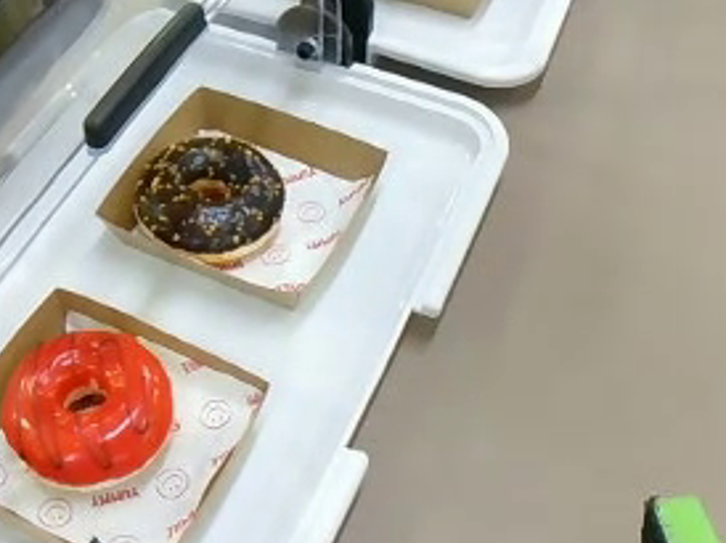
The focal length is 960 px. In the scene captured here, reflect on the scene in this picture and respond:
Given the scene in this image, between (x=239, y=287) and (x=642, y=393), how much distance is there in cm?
24.7

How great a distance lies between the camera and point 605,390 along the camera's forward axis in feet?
1.815

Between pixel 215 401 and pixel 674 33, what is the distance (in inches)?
19.69

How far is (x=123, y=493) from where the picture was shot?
0.485 metres

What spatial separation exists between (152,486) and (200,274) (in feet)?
0.455

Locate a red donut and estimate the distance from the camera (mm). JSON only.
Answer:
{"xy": [88, 403], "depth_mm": 491}

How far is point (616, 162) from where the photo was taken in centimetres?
66.4

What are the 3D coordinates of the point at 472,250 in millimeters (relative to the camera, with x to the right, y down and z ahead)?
(70, -13, 607)

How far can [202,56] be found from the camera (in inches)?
27.12

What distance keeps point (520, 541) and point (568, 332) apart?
14.0 centimetres

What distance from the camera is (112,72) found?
16.12 inches

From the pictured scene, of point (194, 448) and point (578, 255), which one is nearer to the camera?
point (194, 448)

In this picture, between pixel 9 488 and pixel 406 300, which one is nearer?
pixel 9 488

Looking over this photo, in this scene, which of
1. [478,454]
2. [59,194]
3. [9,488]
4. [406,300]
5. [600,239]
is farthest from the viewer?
[600,239]

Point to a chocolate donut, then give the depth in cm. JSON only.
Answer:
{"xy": [210, 194], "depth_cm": 58.5}

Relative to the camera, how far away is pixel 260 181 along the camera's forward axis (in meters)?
0.592

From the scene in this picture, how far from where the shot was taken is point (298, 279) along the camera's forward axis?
0.575 metres

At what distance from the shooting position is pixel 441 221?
0.610m

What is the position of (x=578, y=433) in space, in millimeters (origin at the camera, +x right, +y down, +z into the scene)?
(124, 92, 535)
